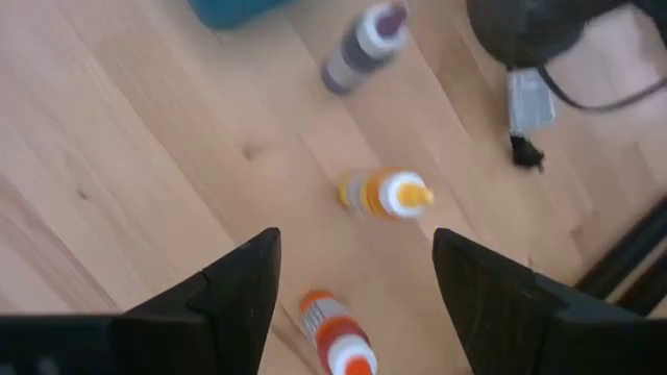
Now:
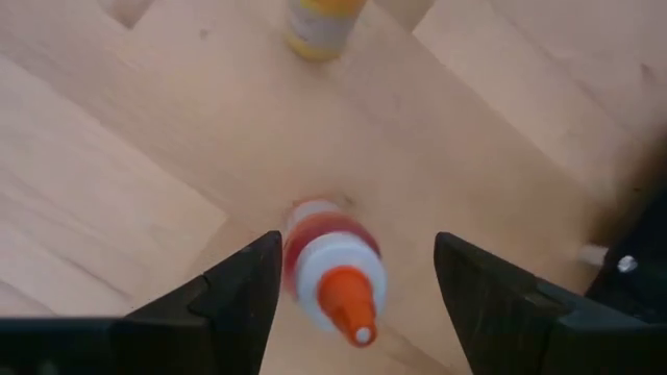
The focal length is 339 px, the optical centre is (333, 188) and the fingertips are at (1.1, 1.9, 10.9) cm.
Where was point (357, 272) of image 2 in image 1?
[363, 360]
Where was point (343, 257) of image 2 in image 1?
[352, 347]
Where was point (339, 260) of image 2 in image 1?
[351, 350]
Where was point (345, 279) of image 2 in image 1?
[357, 367]
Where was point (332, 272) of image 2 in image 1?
[350, 362]
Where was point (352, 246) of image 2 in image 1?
[354, 339]
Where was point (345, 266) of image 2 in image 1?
[355, 355]
